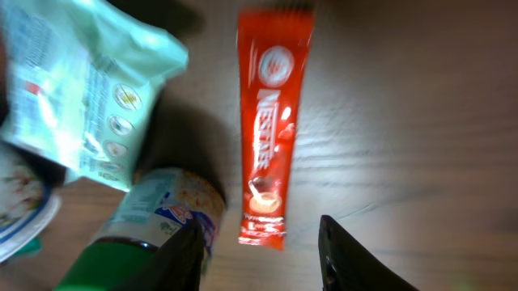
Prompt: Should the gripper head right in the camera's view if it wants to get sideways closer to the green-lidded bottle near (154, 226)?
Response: no

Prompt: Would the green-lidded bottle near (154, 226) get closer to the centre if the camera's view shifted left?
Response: yes

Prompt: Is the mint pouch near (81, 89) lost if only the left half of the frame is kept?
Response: no

